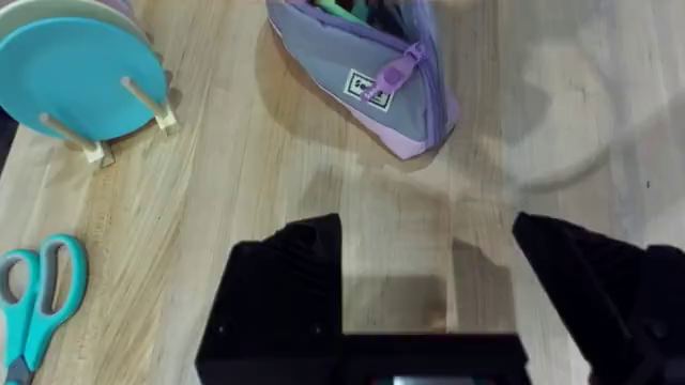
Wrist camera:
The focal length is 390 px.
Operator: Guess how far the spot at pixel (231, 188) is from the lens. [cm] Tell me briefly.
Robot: Estimated at 34.5 cm.
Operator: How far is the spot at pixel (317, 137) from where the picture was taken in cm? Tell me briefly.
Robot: About 35.5 cm.
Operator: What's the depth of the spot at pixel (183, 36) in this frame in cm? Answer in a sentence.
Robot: Its depth is about 39.3 cm.
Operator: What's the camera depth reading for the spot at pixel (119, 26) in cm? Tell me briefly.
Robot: Depth: 28.5 cm.
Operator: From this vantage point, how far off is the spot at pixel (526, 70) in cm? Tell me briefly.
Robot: Depth: 36.4 cm.
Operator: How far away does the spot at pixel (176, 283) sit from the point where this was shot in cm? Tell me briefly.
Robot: Somewhere near 32.3 cm.
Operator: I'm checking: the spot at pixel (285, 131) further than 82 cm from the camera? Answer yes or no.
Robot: no
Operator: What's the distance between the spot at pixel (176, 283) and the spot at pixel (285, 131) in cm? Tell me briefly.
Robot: Just about 16.2 cm.
